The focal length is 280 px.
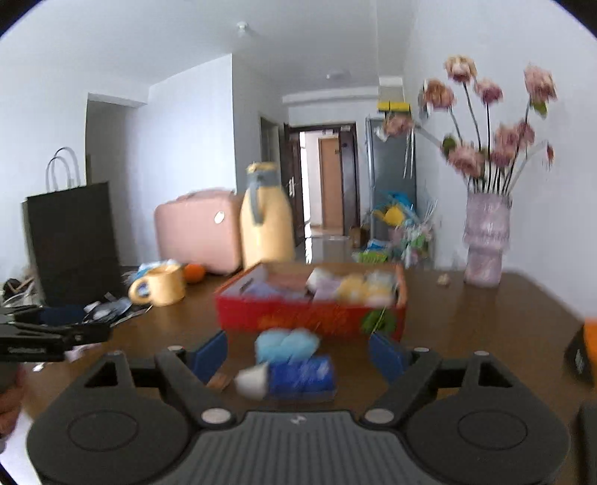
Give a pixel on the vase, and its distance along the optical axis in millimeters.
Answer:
(485, 238), 576 millimeters

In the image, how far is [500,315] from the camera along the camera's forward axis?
0.45 metres

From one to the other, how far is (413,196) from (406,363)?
10.749 feet

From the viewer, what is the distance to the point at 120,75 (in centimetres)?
228.9

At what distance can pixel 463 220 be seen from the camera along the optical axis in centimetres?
135.6

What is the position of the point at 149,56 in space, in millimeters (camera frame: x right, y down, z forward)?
(-1680, -2380, 2101)

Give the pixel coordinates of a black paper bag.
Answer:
[72, 238]

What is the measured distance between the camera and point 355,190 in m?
4.74

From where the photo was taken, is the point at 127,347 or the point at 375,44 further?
the point at 375,44

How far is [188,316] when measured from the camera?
0.56 meters

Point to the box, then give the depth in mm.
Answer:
(309,317), 441 mm

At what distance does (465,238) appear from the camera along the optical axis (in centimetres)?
64.6

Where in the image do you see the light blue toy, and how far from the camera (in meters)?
(287,343), 0.379 meters

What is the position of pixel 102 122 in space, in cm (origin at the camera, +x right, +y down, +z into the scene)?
(-312.8, -231.5, 314.9)

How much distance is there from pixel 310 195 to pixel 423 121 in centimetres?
328.8

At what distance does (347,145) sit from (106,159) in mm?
4094

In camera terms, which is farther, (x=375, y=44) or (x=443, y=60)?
(x=375, y=44)

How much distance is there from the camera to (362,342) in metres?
0.43

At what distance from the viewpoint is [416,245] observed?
81.49 inches

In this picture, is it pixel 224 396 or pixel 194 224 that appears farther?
pixel 194 224

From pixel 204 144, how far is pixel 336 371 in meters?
3.21
